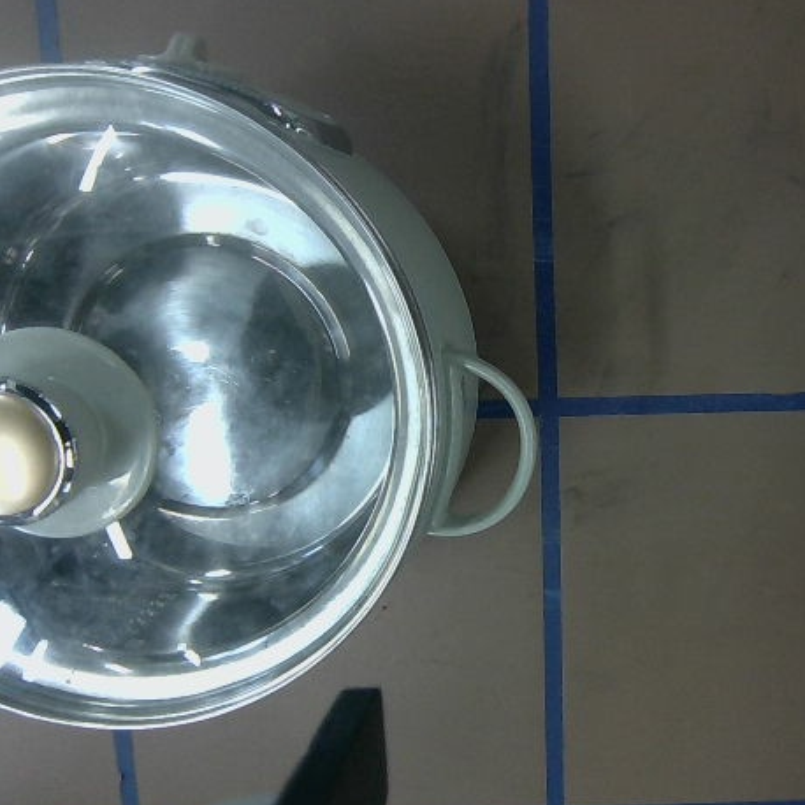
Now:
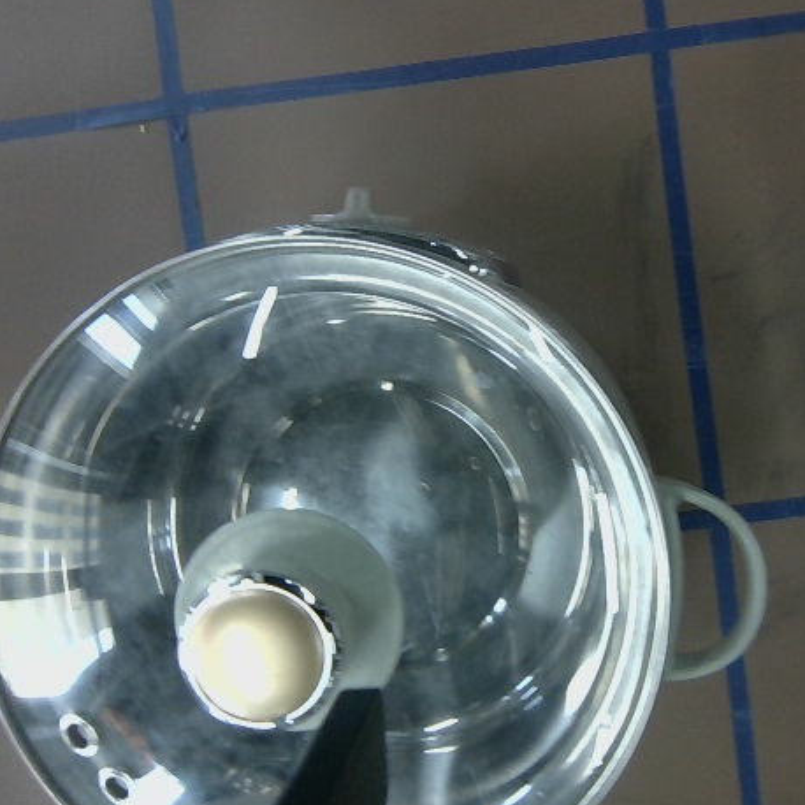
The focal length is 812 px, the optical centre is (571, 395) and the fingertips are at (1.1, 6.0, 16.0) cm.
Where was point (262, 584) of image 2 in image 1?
[14, 392]
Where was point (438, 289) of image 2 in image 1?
[254, 144]
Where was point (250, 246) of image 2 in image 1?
[63, 72]
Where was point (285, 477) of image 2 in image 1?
[115, 319]
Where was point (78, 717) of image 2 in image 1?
out of view
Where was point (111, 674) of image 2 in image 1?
out of view
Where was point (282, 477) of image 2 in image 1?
[112, 319]
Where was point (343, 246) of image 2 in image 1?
[156, 87]
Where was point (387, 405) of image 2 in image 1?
[223, 262]
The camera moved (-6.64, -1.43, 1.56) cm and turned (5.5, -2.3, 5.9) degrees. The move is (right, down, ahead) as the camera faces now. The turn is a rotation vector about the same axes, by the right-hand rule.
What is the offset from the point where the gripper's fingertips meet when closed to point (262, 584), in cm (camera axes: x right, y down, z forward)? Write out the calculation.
Match in image 1: (14, 392)
Lens distortion: small
Without the rotation = (14, 392) rotated by (-5.5, 2.3, -5.9) degrees = (63, 524)
Parallax in x = 63 - 262 = -199 px
Pixels from centre = 63 - 571 = -508 px
Depth = (focal length · move right - pixels from centre · move ahead) / parallax = (812 · (-6.64) - (-508) · 1.56) / (-199) = (-5391.68 - (-792.48)) / (-199) = -4599.2 / (-199) = 23.1 cm
Right of the camera = (x - centre x) · depth / focal length = (262 - 571) · 23.1 / 812 = -8.8 cm
Down from the camera = (y - centre y) · depth / focal length = (584 - 395) · 23.1 / 812 = 5.4 cm
Offset = (right, down, depth) - fingertips = (-8.8, 5.4, 23.1) - (1.1, 6.0, 16.0) = (-9.9, -0.6, 7.1) cm
Would the fingertips close on that exact spot? no
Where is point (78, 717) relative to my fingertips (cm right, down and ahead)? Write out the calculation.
Match in image 1: out of view, so can't triangulate
Depth ≈ 28.7 cm
Right of the camera = (x - centre x) · depth / focal length = (78 - 571) · 28.7 / 812 = -17.4 cm
Down from the camera = (y - centre y) · depth / focal length = (717 - 395) · 28.7 / 812 = 11.4 cm
Offset = (right, down, depth) - fingertips = (-17.4, 11.4, 28.7) - (1.1, 6.0, 16.0) = (-18.5, 5.4, 12.7) cm
Would the fingertips close on that exact spot? no
